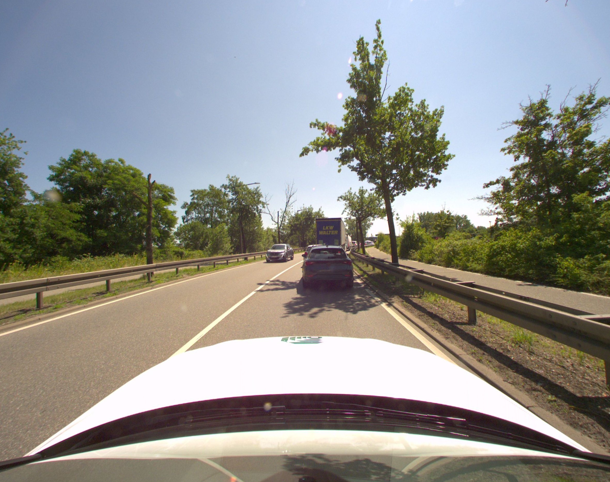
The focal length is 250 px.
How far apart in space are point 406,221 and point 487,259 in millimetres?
10043

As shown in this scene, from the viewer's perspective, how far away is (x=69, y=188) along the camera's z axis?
25875 millimetres

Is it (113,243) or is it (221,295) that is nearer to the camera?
(221,295)

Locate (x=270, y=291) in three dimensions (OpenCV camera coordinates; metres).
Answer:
(-1.09, 1.59, 7.98)

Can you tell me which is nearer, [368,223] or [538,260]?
[538,260]

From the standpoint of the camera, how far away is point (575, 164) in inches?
333

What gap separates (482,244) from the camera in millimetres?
10403

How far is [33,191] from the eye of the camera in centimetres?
1710

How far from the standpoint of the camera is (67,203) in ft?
76.0

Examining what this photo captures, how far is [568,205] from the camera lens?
829cm

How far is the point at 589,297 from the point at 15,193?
27836mm

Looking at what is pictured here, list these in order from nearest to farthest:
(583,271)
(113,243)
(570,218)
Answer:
(583,271) → (570,218) → (113,243)

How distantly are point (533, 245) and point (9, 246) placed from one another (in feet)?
84.8

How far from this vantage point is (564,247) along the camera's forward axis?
6.99 meters

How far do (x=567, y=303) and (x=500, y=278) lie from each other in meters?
3.20

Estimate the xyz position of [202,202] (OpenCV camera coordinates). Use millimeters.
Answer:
(-20758, -7641, 50213)

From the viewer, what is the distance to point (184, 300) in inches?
263

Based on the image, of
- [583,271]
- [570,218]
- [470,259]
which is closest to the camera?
[583,271]

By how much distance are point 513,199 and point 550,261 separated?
11.9 feet

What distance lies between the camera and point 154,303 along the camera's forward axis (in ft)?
21.2

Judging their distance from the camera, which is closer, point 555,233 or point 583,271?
point 583,271

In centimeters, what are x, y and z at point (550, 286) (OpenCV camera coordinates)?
(623, 116, 657)

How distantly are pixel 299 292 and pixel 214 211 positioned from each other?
4432cm
